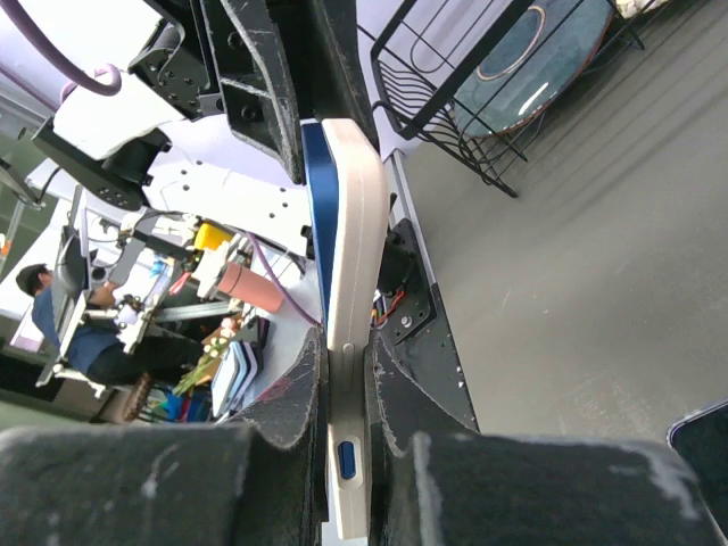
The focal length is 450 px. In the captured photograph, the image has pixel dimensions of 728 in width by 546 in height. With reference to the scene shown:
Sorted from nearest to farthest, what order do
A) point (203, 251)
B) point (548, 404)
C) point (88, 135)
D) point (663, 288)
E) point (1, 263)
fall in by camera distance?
point (663, 288) < point (548, 404) < point (88, 135) < point (203, 251) < point (1, 263)

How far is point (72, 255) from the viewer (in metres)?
0.655

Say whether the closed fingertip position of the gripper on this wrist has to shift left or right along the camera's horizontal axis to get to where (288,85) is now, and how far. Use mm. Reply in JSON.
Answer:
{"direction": "left", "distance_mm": 24}

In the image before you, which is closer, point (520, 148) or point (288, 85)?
point (288, 85)

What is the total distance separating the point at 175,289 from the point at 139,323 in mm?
476

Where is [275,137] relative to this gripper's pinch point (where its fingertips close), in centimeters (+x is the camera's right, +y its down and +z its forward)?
(-3.4, -8.0, 4.1)

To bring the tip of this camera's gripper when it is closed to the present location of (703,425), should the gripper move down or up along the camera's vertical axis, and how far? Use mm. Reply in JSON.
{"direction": "down", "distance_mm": 65}

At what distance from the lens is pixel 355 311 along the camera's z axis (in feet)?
0.375

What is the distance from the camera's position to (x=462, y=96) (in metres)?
0.552

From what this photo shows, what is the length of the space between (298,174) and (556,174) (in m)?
0.360

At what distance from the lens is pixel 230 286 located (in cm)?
88.1

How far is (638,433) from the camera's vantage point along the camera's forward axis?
286 mm

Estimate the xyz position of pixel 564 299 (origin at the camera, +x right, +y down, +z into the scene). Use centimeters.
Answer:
(17.1, 2.0, 37.8)

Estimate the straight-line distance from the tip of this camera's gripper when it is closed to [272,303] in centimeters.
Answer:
79.7

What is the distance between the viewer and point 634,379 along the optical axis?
0.996ft

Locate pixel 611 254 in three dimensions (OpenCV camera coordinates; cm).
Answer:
(20.1, -1.8, 36.0)

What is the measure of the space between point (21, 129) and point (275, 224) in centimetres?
53.2

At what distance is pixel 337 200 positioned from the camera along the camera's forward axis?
0.107 metres

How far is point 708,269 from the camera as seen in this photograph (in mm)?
294

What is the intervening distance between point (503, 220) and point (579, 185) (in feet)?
0.293

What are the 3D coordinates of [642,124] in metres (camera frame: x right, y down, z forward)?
(0.245, -0.134, 0.389)

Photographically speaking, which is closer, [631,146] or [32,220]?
[631,146]

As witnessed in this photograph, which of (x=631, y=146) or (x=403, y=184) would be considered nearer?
(x=631, y=146)

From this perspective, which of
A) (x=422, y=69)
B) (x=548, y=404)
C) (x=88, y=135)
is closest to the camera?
(x=548, y=404)

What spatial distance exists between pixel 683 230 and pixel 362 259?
1.034 ft

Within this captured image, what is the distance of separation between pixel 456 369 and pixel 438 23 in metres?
0.507

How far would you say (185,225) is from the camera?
54.50 inches
